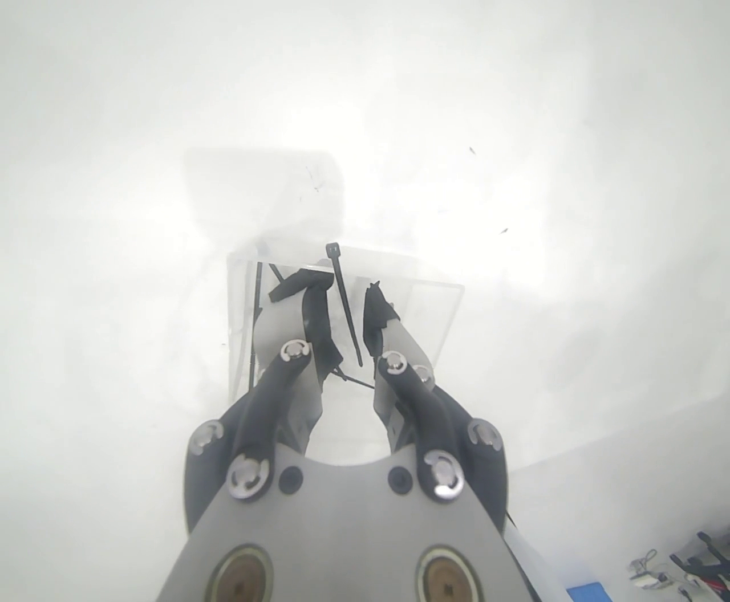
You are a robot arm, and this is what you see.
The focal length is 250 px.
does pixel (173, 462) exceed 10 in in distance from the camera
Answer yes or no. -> No
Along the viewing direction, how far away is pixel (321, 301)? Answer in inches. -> Pixel (321, 301) sits about 4.6 in away.
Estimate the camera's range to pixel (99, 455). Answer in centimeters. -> Maybe 17.2 cm.
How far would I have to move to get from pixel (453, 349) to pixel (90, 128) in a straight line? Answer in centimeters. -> Close to 21.6 cm.
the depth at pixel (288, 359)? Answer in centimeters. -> Maybe 9.1 cm.
